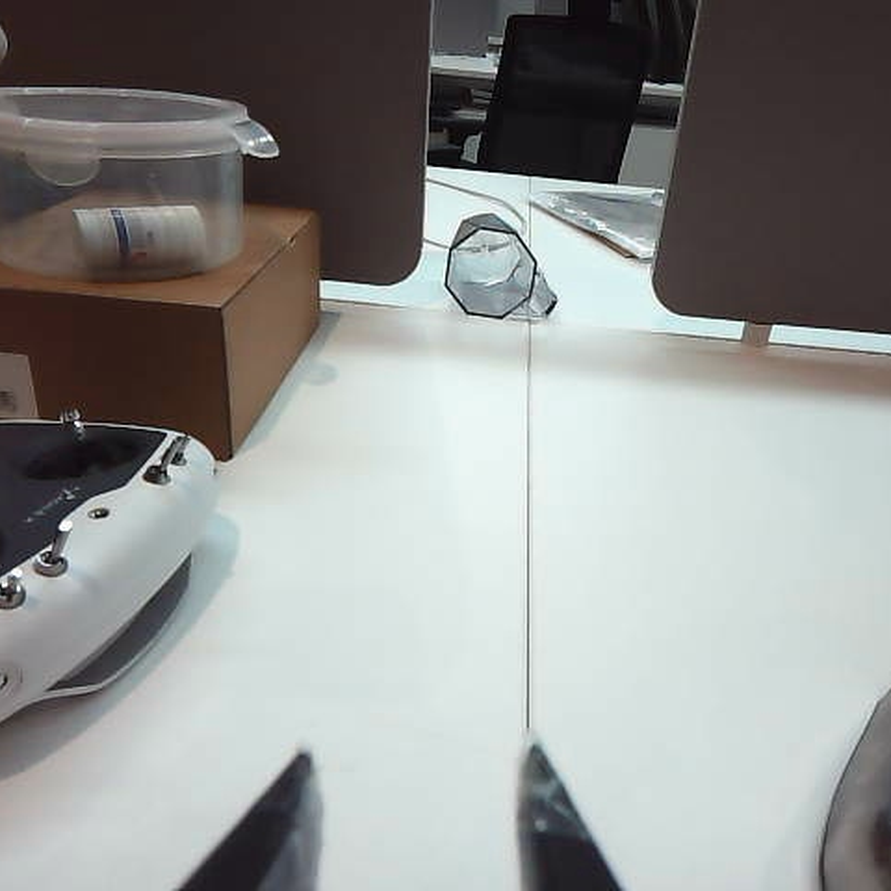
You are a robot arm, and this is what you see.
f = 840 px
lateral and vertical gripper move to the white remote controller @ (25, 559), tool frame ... 159 millimetres left, then 98 millimetres down
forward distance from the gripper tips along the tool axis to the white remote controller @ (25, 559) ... 173 millimetres
